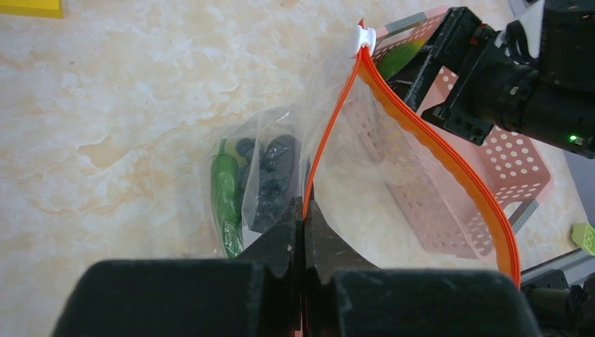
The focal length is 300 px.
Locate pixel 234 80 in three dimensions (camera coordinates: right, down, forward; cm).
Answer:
(-8.1, -10.5, 36.1)

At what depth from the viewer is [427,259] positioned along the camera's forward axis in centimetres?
40.9

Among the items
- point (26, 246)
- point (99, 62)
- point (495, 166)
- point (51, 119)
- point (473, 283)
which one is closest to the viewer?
point (473, 283)

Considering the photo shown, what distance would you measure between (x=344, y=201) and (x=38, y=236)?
0.305 m

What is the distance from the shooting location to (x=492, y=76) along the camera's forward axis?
27.5 cm

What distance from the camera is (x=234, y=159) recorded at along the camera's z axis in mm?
276

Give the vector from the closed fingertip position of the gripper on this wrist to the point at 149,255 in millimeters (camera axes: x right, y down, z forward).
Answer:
(-145, 63, 135)

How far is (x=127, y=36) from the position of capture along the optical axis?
32.5 centimetres

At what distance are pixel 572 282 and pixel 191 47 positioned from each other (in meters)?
0.693

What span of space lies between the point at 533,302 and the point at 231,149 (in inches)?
18.38

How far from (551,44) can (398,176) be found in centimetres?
21.0

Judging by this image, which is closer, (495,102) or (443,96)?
(495,102)

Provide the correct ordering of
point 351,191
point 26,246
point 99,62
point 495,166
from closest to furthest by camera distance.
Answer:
1. point 26,246
2. point 99,62
3. point 351,191
4. point 495,166

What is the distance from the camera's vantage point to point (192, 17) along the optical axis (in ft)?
1.181

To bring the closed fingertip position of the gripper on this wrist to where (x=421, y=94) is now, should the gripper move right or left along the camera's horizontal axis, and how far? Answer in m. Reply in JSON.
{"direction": "right", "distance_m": 0.119}

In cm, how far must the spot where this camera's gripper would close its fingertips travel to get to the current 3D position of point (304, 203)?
1.5

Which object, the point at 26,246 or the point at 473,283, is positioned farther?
the point at 26,246

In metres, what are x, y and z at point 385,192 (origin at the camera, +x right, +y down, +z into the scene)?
(0.112, 0.032, 0.408)

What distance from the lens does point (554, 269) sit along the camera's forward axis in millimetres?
495

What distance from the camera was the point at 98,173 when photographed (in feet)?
0.932

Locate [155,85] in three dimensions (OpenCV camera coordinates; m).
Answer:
(-0.158, -0.090, 0.324)

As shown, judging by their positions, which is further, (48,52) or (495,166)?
(495,166)

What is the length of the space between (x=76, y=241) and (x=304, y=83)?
0.300 metres

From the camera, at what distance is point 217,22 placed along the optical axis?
1.220 feet

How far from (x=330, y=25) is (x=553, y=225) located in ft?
1.709

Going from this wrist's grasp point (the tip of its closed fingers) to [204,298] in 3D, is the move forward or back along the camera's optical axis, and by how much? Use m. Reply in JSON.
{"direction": "back", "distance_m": 0.117}

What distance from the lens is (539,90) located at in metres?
0.239
